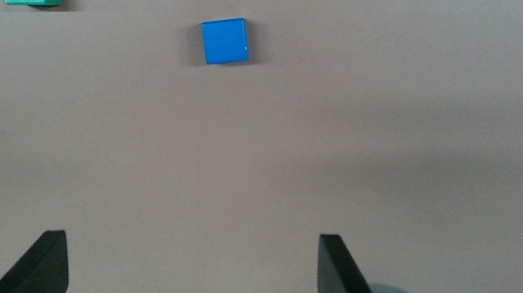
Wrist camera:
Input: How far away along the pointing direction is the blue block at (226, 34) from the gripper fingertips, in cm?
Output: 34.7
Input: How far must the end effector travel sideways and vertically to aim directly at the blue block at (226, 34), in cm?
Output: right 1.5 and up 8.3
